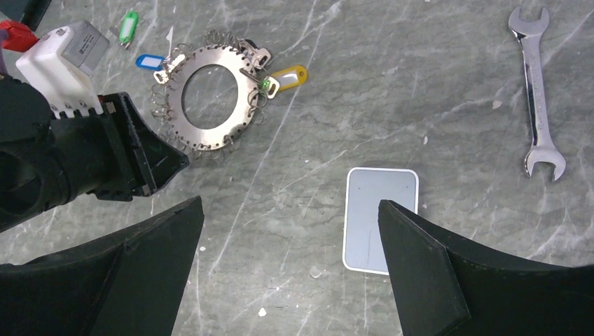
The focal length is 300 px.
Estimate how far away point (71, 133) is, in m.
0.24
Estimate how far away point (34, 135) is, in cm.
18.8
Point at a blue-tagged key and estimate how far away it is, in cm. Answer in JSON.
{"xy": [147, 61], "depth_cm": 42.6}
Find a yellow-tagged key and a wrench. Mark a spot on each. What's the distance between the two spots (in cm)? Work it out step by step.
Yellow-tagged key: at (291, 77), depth ≈ 35.6 cm
Wrench: at (543, 153), depth ≈ 28.0 cm
Gap in the image plane ≈ 25.4 cm
Depth gap = 35.6 − 28.0 = 7.6 cm
Straight-line distance = √(gap in the image plane² + depth gap²) = √(25.4² + 7.6²) = 26.5 cm
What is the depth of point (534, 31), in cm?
29.1
